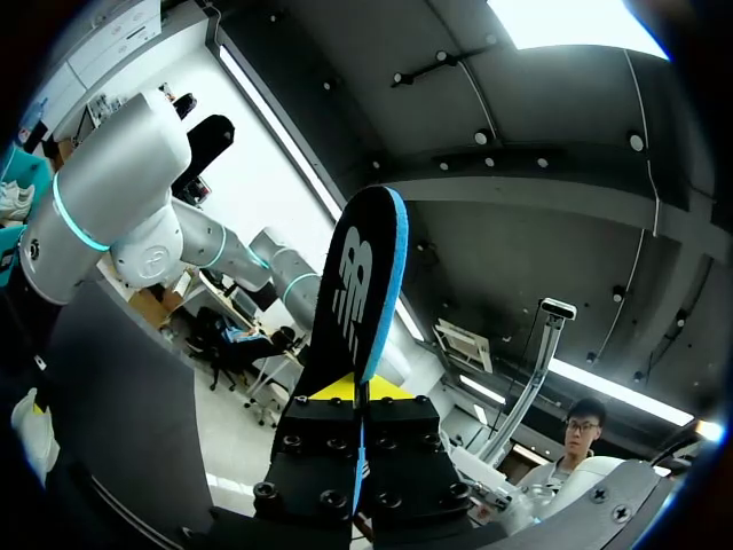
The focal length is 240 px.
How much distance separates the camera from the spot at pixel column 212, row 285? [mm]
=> 2209 mm
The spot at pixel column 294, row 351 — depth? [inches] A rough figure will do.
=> 126 in
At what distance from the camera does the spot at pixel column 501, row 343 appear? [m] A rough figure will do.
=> 3.52 m
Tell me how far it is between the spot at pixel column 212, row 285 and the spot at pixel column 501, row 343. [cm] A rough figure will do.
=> 424 cm
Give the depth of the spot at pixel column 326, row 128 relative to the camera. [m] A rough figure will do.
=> 2.68 m
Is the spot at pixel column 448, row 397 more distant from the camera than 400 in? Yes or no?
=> no
